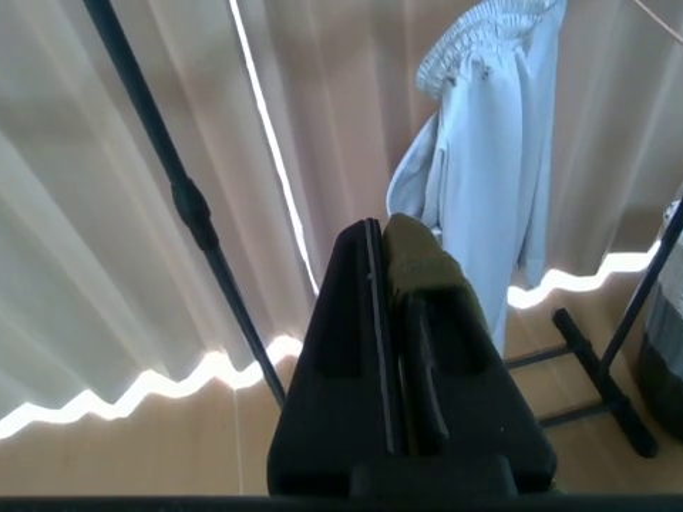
**Question:** Estimate the camera's range to the spot at [236, 438].
**Answer:** Looks like 115.1 centimeters.

**Question:** Next: the spot at [356, 56] or the spot at [575, 138], which is closer to the camera?
**Answer:** The spot at [356, 56] sits closer.

**Question:** Camera-wise, the spot at [167, 71] or the spot at [30, 418], which is closer?
**Answer:** The spot at [167, 71] is the nearer one.

